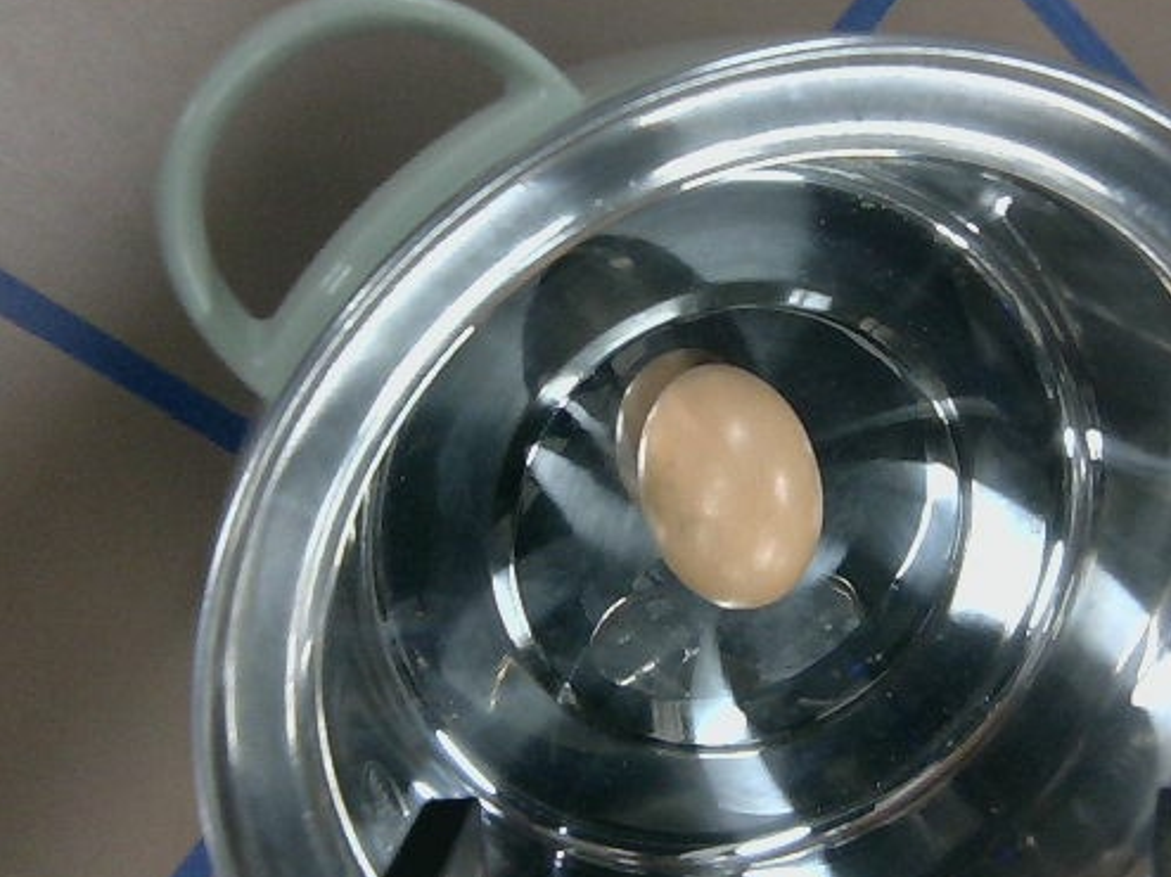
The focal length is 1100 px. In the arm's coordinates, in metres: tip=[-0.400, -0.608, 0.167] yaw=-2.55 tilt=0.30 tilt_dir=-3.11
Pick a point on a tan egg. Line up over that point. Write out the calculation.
Tan egg: pixel (731, 489)
Going straight down, the gripper lands at: (672, 572)
Offset right in the picture: about 0.013 m
Offset up in the picture: about 0.020 m
Picture right, in the arm's axes = (cos(yaw), sin(yaw)) = (cos(-2.55), sin(-2.55)) = (-0.830, -0.558)
Picture up, in the arm's axes = (-sin(yaw), cos(yaw)) = (0.558, -0.830)
Move = offset right * picture right + offset up * picture up = 0.013 * (-0.830, -0.558) + 0.020 * (0.558, -0.830) = (0.000, -0.024) m
New position = tip + move = (-0.400, -0.608) + (0.000, -0.024) = (-0.400, -0.632) m
Distance to move = sqrt(0.000^2 + (-0.024)^2) = 0.024 m
Lined up before the move (within 0.02 m)? 0.024 >= 0.02, so no
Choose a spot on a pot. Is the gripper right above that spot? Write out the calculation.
Pot: pixel (1063, 354)
Going straight down, the gripper lands at: (672, 572)
Offset right in the picture: about 0.108 m
Offset up in the picture: about 0.041 m
Picture right, in the arm's axes = (cos(yaw), sin(yaw)) = (cos(-2.55), sin(-2.55)) = (-0.830, -0.558)
Picture up, in the arm's axes = (-sin(yaw), cos(yaw)) = (0.558, -0.830)
Move = offset right * picture right + offset up * picture up = 0.108 * (-0.830, -0.558) + 0.041 * (0.558, -0.830) = (-0.067, -0.094) m
New position = tip + move = (-0.400, -0.608) + (-0.067, -0.094) = (-0.467, -0.702) m
Distance to move = sqrt((-0.067)^2 + (-0.094)^2) = 0.115 m
Lined up (within 0.02 m)? 0.115 >= 0.02, so no
